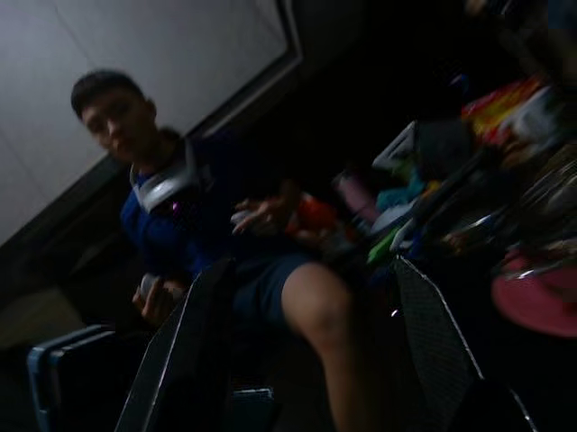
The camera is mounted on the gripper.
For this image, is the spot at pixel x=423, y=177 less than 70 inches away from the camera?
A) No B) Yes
B) Yes
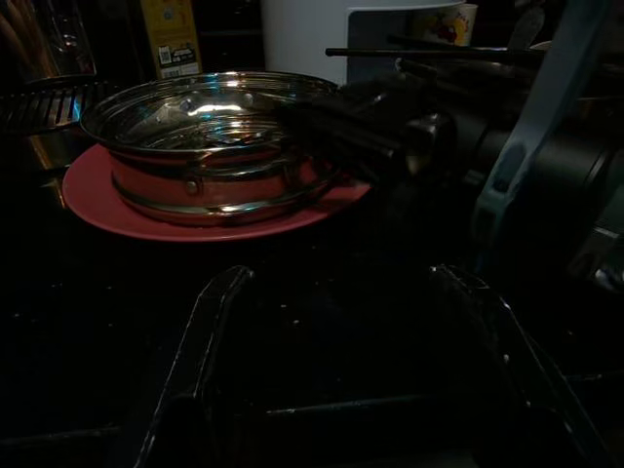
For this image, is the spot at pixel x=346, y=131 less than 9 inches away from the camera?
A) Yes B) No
A) Yes
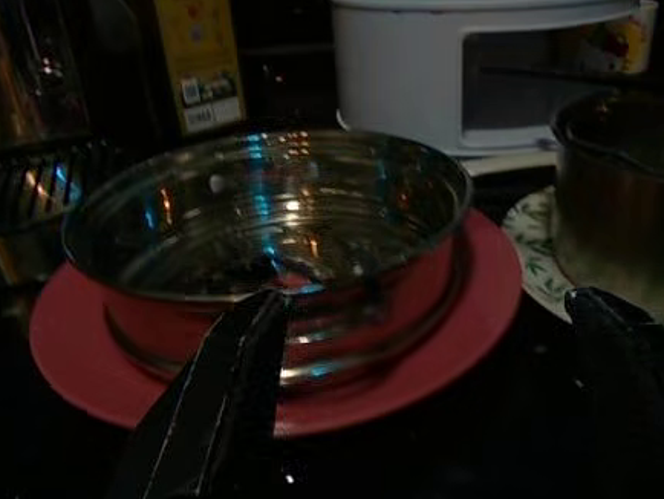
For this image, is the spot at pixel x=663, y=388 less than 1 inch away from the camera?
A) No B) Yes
A) No
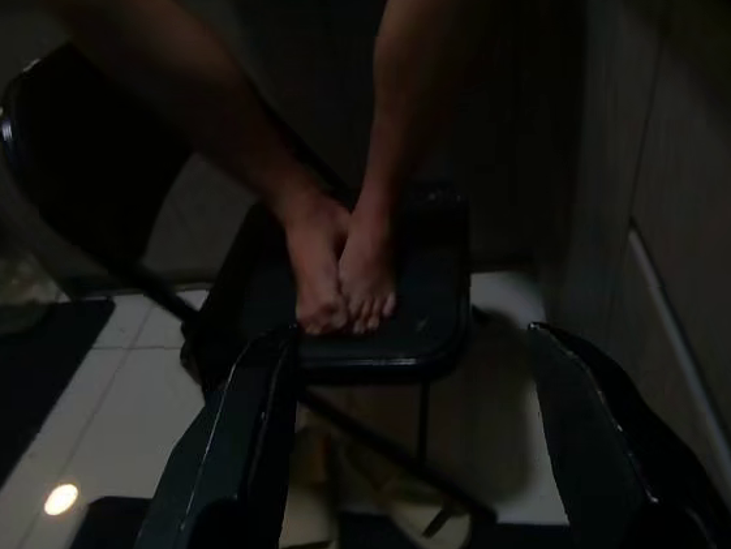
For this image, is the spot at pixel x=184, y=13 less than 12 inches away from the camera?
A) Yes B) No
B) No
